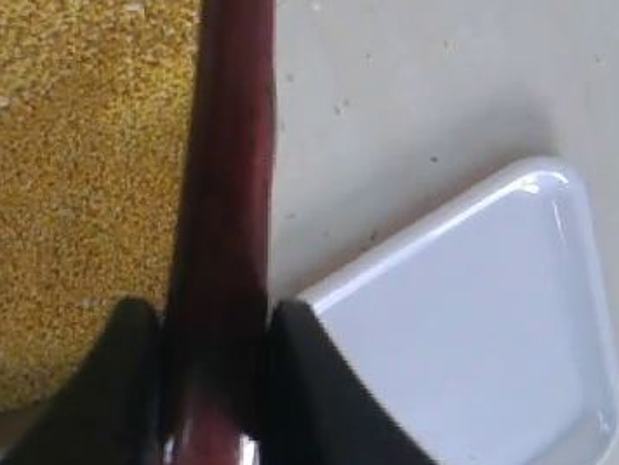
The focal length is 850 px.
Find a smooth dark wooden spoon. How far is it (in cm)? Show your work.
Location: (214, 323)
Edges: (190, 139), (273, 143)
Size in the image = sqrt((273 - 190)**2 + (143 - 139)**2) = 83 px
Real size ~ 1.1 cm
Depth = focal length * real size / size in the image = 850 * 1.1 / 83 = 11.3 cm
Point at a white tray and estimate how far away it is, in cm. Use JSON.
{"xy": [473, 326], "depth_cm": 37.4}
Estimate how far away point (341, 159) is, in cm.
31.6
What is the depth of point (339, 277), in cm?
33.0
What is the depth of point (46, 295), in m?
0.219
